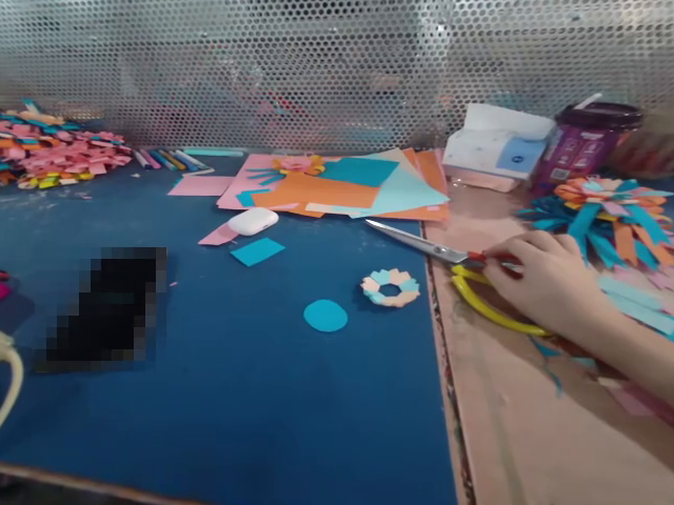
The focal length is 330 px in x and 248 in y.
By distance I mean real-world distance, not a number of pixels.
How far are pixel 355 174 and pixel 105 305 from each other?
397 millimetres

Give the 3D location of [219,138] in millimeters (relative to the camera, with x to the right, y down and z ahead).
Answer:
(-263, -340, 690)

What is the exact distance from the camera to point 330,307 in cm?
30.9

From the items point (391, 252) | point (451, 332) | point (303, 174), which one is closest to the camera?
point (451, 332)

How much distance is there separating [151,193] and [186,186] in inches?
2.17

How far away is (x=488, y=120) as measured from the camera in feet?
1.475

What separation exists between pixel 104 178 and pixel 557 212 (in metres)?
0.692

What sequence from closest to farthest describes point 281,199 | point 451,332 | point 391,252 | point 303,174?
point 451,332 < point 391,252 < point 281,199 < point 303,174

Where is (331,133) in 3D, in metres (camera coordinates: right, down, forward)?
(-0.010, -0.309, 0.614)

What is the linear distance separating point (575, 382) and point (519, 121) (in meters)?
0.396

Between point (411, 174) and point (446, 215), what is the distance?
125mm

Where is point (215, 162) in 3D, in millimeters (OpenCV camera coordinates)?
(-226, -221, 577)

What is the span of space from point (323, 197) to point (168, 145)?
424mm

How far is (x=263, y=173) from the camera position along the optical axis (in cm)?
51.7

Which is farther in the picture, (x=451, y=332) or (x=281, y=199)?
(x=281, y=199)

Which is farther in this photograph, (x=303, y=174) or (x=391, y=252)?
(x=303, y=174)

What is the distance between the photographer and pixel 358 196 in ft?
1.527

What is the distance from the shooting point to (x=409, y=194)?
1.526 ft

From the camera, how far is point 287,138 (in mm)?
642

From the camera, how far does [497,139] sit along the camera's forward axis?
1.458ft

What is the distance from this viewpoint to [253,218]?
405 mm

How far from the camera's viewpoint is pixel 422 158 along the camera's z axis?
1.758 feet

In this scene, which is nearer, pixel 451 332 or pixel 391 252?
pixel 451 332
